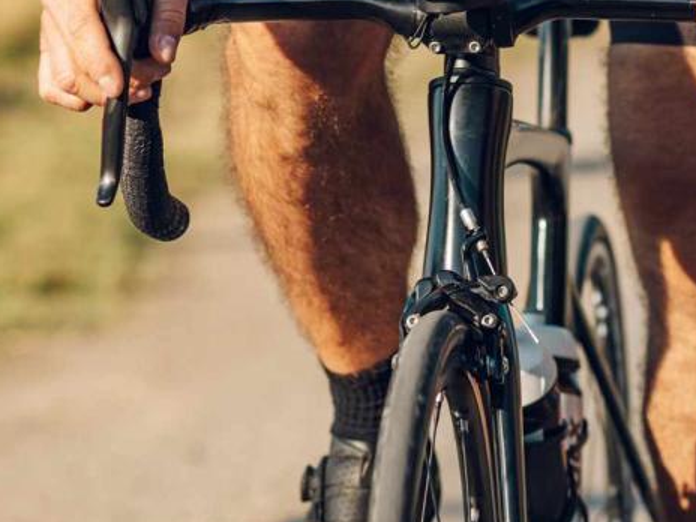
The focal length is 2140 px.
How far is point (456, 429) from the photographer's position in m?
1.69

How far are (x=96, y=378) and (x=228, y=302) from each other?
3.42 ft

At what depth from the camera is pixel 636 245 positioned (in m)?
2.32

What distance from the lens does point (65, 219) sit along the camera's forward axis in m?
7.44

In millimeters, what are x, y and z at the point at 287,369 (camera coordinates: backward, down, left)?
(-5516, 281, 157)

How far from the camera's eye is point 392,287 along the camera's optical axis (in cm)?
208

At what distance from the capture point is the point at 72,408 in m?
5.08

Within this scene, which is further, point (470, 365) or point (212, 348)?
point (212, 348)

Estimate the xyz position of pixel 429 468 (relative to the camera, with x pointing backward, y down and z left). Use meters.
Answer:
(-1.65, 0.16, -0.06)

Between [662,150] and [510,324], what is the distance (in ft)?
1.71

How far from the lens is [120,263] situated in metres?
6.79

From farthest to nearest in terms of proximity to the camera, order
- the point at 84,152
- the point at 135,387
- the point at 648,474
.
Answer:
the point at 84,152
the point at 135,387
the point at 648,474

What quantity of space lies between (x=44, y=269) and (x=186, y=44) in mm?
8534

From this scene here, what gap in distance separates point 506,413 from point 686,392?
62 cm

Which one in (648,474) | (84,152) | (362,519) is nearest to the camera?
(362,519)

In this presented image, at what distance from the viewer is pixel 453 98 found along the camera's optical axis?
5.90ft

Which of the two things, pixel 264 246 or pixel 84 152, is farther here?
pixel 84 152

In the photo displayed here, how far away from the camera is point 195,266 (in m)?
6.93

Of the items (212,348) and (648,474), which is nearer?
(648,474)

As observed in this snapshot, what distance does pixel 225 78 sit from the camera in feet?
6.92

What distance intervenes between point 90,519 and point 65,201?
376 centimetres

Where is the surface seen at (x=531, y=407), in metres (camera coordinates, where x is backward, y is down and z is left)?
(-1.98, 0.14, -0.17)

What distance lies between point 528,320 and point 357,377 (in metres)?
0.19
